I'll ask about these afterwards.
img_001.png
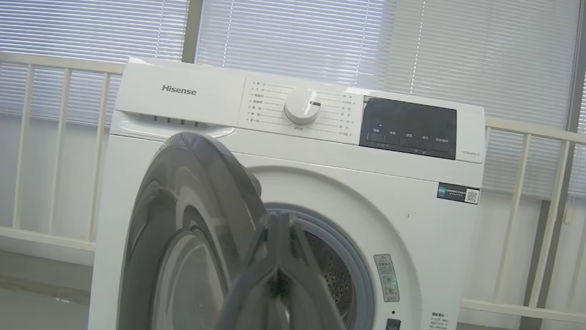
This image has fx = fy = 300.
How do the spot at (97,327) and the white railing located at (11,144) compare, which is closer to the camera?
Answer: spot at (97,327)
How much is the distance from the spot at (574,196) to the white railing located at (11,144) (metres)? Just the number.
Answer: 2.46
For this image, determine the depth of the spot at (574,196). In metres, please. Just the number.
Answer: 1.30
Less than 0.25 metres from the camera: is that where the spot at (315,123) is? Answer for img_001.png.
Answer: No
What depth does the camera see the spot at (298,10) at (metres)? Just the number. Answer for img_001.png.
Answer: 1.31
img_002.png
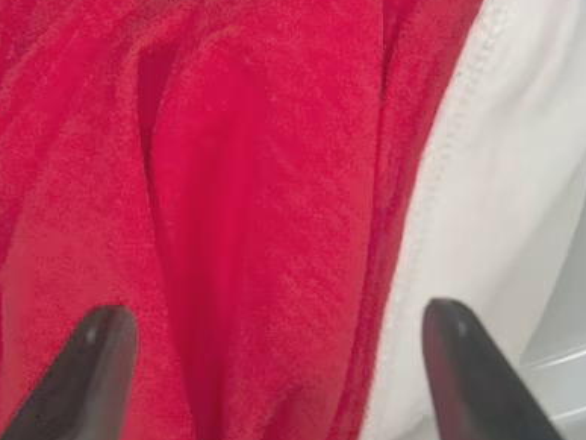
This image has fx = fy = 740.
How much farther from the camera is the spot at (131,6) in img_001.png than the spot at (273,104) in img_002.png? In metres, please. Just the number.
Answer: 1.15
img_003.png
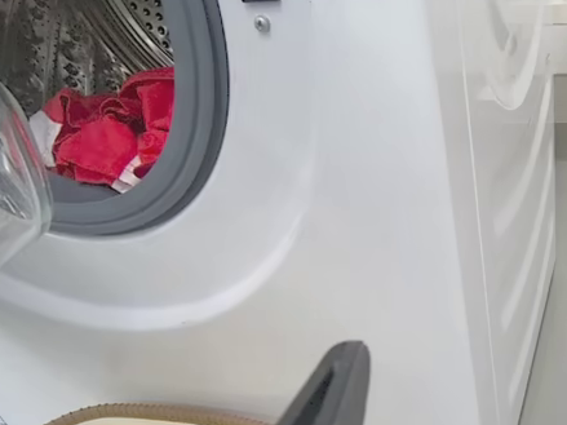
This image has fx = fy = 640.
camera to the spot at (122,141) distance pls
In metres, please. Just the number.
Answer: 0.57
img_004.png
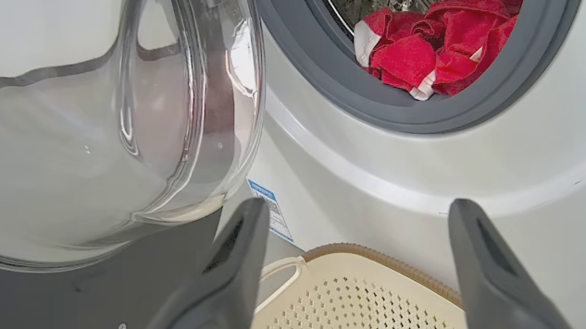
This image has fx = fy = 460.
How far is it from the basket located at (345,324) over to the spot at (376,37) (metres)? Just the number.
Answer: 0.37
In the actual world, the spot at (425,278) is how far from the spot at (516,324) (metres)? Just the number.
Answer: 0.44
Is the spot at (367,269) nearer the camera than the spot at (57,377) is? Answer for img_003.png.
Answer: Yes
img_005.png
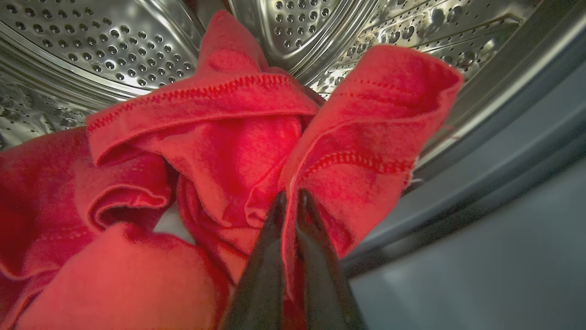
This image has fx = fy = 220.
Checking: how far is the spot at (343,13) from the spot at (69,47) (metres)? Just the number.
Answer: 0.33
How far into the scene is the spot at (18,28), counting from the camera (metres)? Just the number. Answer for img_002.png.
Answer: 0.19
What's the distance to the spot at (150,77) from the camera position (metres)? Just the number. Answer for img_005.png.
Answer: 0.30
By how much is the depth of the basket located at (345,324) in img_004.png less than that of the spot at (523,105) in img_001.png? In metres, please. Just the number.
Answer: 0.69
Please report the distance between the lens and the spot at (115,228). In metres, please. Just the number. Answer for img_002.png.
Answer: 0.14
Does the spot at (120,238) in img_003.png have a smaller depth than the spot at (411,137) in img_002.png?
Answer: No
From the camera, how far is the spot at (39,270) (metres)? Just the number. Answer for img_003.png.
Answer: 0.60
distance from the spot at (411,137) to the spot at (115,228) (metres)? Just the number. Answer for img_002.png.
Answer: 0.06
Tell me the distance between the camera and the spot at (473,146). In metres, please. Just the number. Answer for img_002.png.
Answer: 0.15
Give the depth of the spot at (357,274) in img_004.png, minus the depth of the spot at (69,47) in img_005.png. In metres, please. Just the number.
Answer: 0.32
